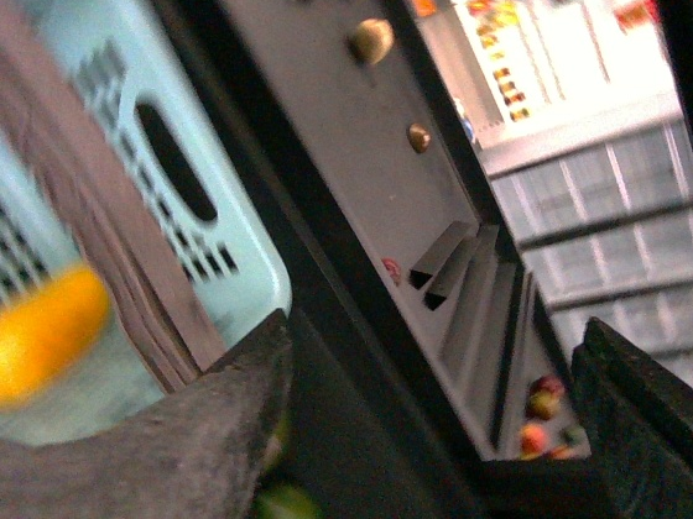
Input: How far must I translate sideways so my jaws align with the handle at (100,236)?
Output: 10.7 cm left
